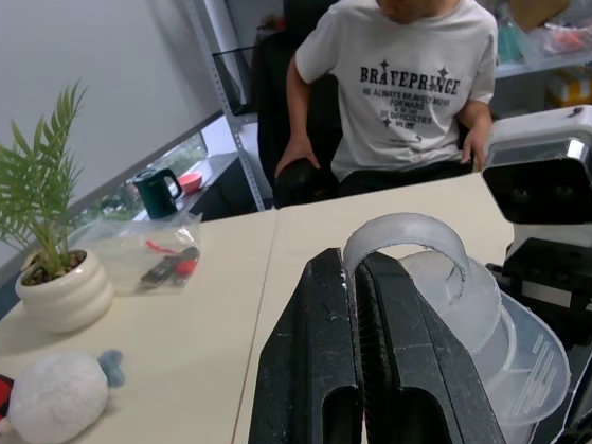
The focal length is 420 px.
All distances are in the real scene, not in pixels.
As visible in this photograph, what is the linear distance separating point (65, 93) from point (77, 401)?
0.32m

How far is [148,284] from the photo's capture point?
54.2 cm

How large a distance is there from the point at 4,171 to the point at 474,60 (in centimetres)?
91.4

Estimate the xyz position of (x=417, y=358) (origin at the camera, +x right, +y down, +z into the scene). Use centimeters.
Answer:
(1.9, 2.2, 6.4)

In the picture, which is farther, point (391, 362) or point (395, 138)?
point (395, 138)

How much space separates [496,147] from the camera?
0.17 m

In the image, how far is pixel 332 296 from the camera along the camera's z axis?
76mm

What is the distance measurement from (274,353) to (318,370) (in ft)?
0.03

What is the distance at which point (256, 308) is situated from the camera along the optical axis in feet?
1.55

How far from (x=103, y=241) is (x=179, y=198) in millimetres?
994

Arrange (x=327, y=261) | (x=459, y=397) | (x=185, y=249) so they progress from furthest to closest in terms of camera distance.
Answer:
1. (x=185, y=249)
2. (x=327, y=261)
3. (x=459, y=397)

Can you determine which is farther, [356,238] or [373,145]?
[373,145]

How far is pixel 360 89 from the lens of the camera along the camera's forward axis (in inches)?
38.90

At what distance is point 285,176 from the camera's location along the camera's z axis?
3.381 ft

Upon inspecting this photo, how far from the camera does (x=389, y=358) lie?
0.07m

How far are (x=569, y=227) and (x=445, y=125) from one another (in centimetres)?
88.2

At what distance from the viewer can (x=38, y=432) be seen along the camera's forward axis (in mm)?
333

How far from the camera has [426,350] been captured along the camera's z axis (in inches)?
2.59

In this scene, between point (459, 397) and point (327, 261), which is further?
point (327, 261)

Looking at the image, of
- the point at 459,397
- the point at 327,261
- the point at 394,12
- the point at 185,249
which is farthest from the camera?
the point at 394,12

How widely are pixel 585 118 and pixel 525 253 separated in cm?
6.2

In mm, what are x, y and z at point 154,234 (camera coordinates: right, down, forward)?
(-208, 19, 618)

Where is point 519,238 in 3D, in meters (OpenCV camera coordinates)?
(0.108, 0.008, 0.196)
